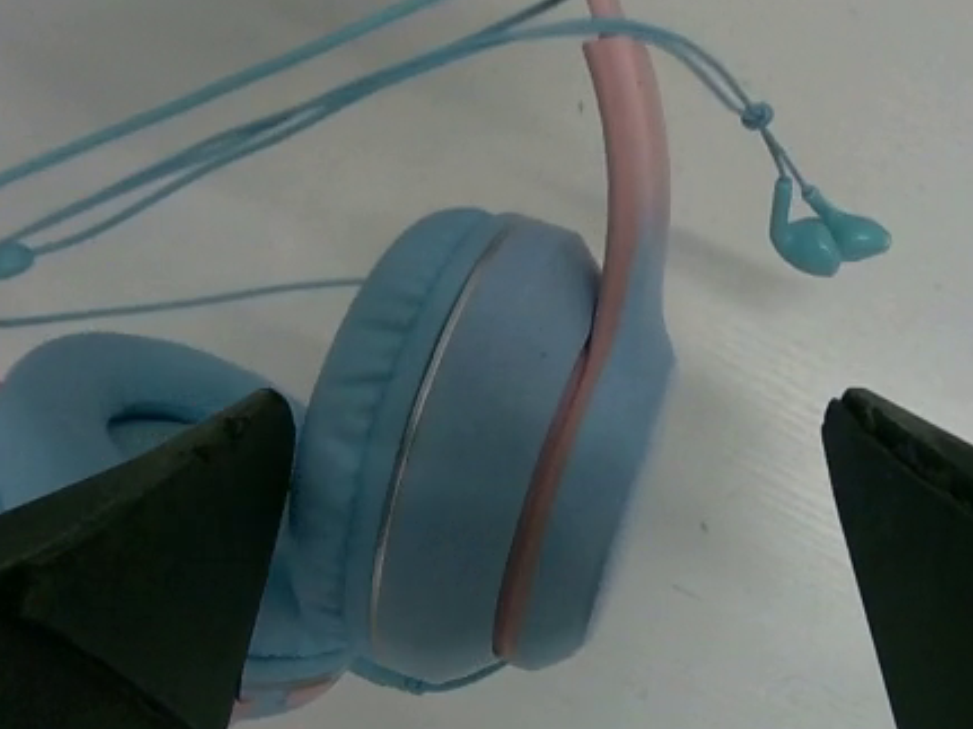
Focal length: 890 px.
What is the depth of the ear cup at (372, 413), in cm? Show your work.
Physical size ≈ 6.8 cm
Endpoints: (306, 619), (438, 213)
Size in the image = √((438 − 306)² + (619 − 213)²) = 427 px
Distance = focal length × physical size ÷ size in the image = 890 × 6.8 ÷ 427 = 14.2 cm
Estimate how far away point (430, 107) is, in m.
0.40
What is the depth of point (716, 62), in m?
0.39
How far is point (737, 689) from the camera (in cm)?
34.7
